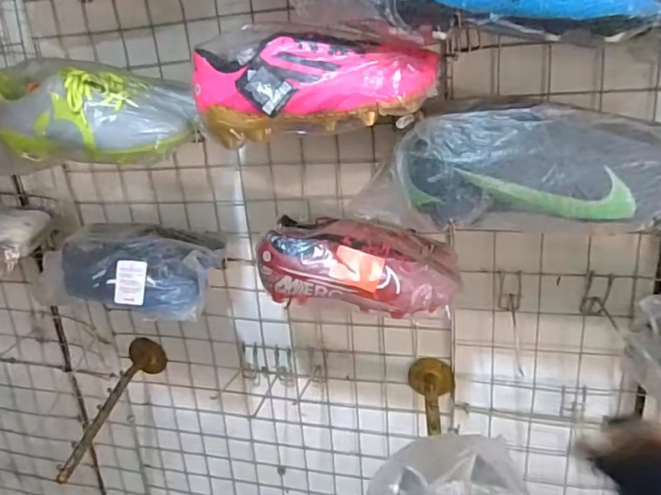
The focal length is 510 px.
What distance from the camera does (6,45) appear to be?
28.60 inches

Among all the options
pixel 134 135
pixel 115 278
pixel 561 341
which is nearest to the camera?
pixel 134 135

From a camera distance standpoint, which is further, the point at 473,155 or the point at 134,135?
the point at 134,135

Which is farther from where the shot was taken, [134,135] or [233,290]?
[233,290]

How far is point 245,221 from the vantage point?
77.9cm

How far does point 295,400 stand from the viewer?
0.90 meters

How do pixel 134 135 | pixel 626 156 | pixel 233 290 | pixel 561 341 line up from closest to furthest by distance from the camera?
pixel 626 156, pixel 134 135, pixel 561 341, pixel 233 290

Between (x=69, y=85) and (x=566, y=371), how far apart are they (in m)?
0.75

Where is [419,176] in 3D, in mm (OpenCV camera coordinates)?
(87, -72, 508)

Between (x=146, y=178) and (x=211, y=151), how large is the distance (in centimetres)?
12.4

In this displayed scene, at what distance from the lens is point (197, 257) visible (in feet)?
2.33

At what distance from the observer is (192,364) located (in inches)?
36.52

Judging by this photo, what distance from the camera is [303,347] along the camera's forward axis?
85.0 cm

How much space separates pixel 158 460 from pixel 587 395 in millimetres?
789

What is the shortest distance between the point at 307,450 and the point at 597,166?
2.297 ft

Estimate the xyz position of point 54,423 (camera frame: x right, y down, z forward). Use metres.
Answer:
(-0.588, 0.372, 1.079)

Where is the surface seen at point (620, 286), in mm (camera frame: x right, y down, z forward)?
(376, 48, 697)

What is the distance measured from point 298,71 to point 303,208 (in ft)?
0.90

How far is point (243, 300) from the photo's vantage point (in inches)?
33.10

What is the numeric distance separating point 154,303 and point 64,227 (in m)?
0.27

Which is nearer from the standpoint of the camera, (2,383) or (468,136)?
(468,136)

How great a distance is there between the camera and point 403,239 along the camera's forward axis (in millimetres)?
644

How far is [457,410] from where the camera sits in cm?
84.2
